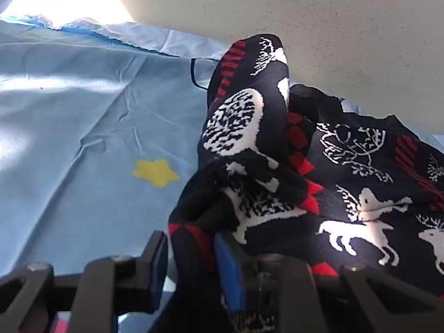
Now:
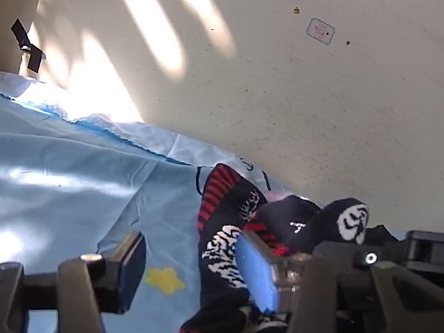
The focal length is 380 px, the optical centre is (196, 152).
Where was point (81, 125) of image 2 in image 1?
[66, 31]
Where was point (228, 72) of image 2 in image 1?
out of view
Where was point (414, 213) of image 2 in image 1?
[427, 103]
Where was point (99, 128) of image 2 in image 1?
[86, 32]
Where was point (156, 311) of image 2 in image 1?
[146, 205]
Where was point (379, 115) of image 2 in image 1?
[383, 0]
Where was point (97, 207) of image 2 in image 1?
[82, 104]
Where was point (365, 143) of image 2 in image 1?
[370, 30]
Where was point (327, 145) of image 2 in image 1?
[329, 32]
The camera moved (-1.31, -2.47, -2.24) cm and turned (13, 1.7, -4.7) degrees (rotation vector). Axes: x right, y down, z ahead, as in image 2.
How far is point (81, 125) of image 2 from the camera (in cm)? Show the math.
Match in image 1: (66, 31)
Lens distortion: too large to triangulate
Estimated depth ≈ 43.8 cm
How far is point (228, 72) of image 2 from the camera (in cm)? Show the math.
Match in image 1: out of view, so can't triangulate
Estimated depth ≈ 48.2 cm
